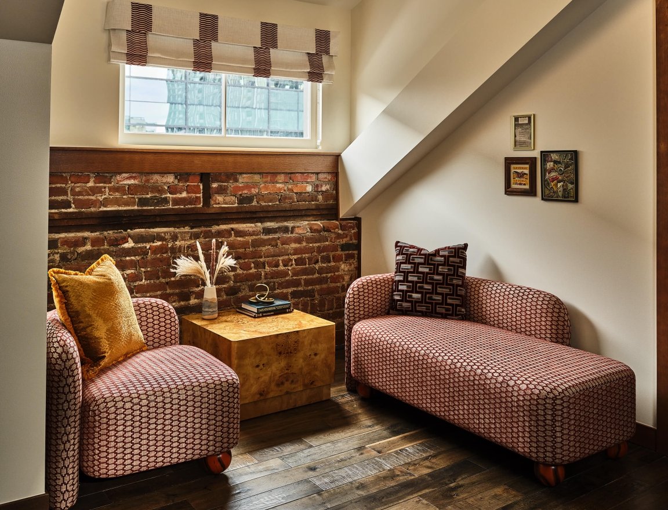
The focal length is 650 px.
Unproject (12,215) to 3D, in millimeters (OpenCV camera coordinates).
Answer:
(-1134, -138, 2293)

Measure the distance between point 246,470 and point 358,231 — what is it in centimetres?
232

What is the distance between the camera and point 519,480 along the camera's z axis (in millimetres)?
2787

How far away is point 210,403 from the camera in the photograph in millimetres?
2770

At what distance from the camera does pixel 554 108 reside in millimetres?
3449

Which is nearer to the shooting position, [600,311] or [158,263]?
[600,311]

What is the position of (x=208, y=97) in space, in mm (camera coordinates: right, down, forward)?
(-817, -1028, 4230)

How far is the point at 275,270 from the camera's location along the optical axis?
14.6ft

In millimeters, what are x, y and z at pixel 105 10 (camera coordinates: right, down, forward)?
(-1323, -1417, 3762)

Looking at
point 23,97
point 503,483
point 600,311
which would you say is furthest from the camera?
point 600,311

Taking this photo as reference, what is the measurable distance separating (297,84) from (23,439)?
121 inches

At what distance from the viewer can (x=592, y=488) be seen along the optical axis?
270 centimetres

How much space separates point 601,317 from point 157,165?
8.68 feet

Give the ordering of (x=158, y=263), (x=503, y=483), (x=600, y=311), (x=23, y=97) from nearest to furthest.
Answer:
(x=23, y=97), (x=503, y=483), (x=600, y=311), (x=158, y=263)

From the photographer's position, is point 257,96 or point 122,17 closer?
point 122,17

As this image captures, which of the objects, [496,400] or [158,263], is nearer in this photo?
[496,400]

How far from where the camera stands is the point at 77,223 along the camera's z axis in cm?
370

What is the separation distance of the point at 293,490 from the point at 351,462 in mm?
360

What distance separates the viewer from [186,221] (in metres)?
4.08

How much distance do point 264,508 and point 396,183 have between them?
2.58 meters

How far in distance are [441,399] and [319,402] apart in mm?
853

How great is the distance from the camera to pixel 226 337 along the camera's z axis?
3.44 metres

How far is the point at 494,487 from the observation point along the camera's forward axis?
2.73 meters
